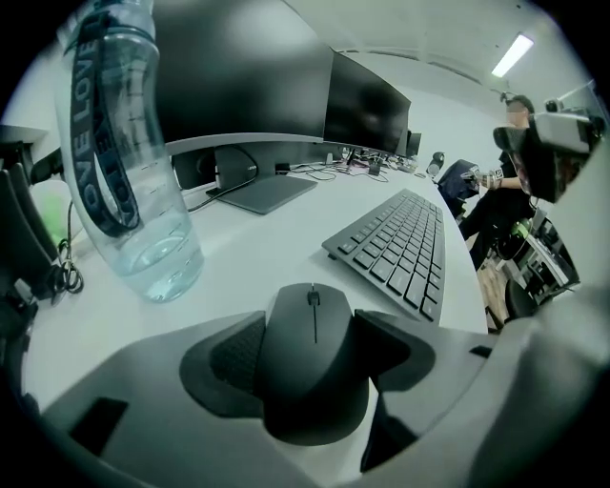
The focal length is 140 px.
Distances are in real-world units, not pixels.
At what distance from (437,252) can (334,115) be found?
0.567 metres

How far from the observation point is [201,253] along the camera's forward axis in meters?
0.133

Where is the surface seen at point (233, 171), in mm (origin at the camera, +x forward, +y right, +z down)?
(264, -156, -151)

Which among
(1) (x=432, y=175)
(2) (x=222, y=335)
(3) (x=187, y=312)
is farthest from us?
(1) (x=432, y=175)

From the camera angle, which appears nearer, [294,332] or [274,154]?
[294,332]

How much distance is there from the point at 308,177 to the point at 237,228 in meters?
0.318

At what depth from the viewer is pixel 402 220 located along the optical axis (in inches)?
8.18

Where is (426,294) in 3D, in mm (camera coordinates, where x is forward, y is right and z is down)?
(111, 114, 49)

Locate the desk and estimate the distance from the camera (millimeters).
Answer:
[237, 248], 164 millimeters

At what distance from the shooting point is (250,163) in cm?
29.0

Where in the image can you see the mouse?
[314,382]

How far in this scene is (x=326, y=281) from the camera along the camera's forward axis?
5.42 inches

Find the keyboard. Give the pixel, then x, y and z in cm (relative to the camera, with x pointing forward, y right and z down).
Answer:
(400, 248), at (15.3, 11.0, 0.6)

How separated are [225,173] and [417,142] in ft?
7.054

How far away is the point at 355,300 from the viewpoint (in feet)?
0.398

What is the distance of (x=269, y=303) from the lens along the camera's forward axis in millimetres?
114

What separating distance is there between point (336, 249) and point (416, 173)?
137.5cm

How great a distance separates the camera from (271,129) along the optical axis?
23.5 centimetres

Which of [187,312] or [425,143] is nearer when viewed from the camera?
[187,312]

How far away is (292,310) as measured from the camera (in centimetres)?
9.5
